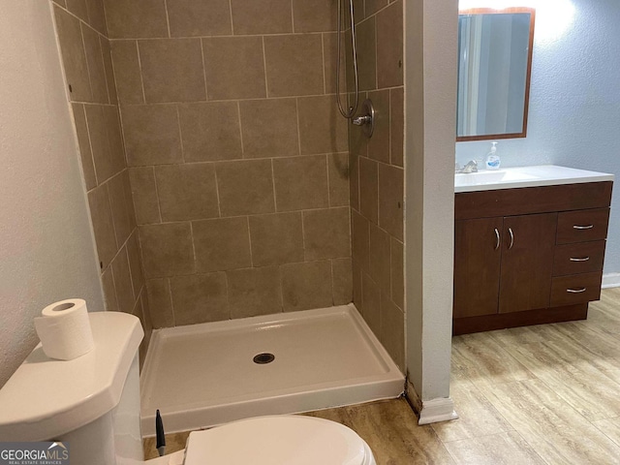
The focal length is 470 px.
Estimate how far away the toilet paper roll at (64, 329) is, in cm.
88.5
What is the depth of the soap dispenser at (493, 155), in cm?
273.6
